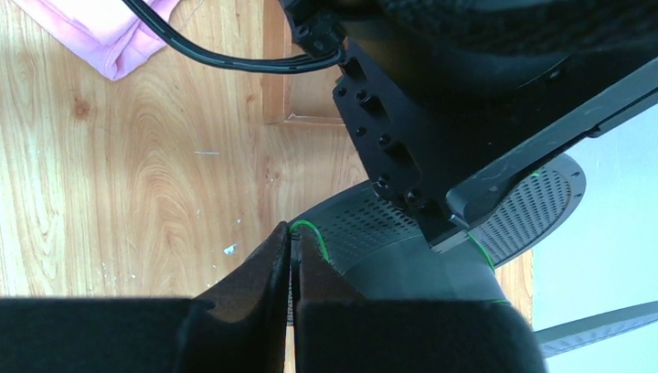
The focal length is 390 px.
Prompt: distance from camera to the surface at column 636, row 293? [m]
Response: 0.523 m

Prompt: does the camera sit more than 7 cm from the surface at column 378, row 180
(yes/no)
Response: yes

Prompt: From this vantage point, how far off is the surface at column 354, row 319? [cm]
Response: 3.3 cm

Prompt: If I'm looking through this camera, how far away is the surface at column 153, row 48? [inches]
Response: 12.3 in

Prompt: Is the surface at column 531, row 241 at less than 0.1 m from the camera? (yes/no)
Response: no

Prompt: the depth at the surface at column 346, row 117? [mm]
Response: 131 mm

